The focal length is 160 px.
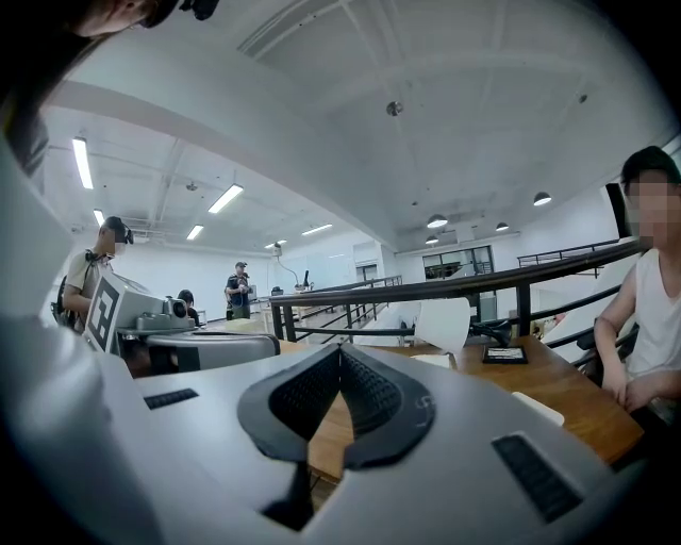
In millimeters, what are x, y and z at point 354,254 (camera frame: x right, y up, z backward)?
(431, 473, -5518)

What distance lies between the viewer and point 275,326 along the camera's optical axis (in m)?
1.103

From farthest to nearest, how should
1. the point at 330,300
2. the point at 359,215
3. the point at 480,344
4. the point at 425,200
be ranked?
the point at 425,200 > the point at 359,215 > the point at 330,300 > the point at 480,344

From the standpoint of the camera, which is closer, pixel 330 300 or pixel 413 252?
pixel 330 300

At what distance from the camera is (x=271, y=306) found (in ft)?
3.645

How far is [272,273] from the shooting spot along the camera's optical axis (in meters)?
5.488

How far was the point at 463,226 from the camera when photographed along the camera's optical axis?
5030mm

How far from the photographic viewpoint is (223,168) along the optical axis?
2.442 metres

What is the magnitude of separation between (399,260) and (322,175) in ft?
17.799

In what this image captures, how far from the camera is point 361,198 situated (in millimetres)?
2956

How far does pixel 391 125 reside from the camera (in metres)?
2.018

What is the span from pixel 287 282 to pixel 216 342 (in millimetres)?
5588

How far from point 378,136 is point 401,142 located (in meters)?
0.442

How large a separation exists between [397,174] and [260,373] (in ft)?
12.901

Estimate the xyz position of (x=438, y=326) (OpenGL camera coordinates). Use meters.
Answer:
(0.316, -0.189, -0.466)

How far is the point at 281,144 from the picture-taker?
1.347m

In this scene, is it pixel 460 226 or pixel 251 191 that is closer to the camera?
pixel 251 191
